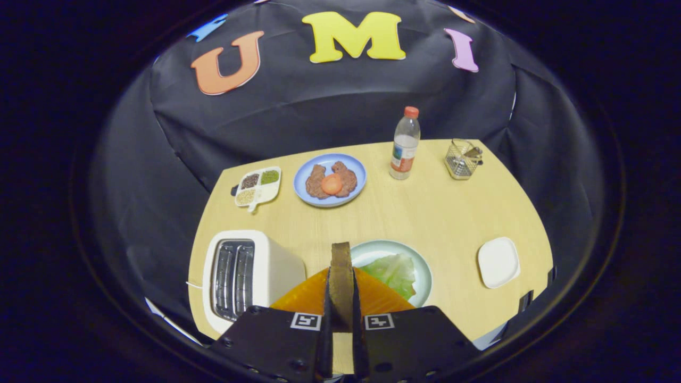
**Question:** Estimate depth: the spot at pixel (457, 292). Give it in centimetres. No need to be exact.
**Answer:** 24

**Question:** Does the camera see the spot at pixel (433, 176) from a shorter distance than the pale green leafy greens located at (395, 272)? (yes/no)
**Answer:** No.

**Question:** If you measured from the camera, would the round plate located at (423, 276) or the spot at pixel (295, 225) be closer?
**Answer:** round plate located at (423, 276)

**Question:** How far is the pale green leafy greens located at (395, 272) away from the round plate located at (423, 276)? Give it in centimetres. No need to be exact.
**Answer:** 6

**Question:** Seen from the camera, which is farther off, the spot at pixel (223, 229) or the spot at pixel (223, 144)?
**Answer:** spot at pixel (223, 144)

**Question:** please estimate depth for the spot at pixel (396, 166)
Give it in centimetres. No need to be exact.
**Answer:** 45

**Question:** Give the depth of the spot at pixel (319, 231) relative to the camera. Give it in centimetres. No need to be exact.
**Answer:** 39

